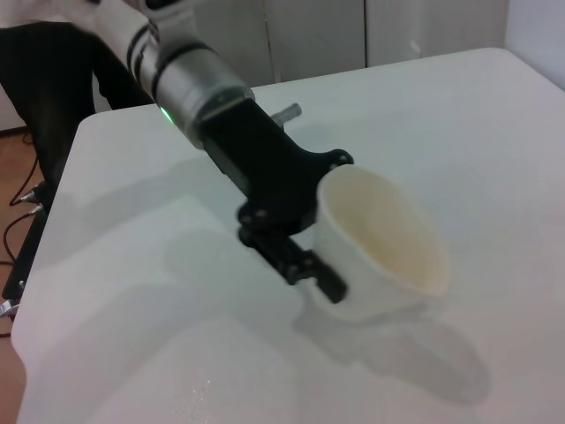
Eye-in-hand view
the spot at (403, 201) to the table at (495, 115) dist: 14.8 in.
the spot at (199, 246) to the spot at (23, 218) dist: 69.5 in.
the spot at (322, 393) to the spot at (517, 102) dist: 18.7 in.
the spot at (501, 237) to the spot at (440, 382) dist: 6.6 in.
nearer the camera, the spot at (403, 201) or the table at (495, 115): The spot at (403, 201).
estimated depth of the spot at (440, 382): 14.5 in.
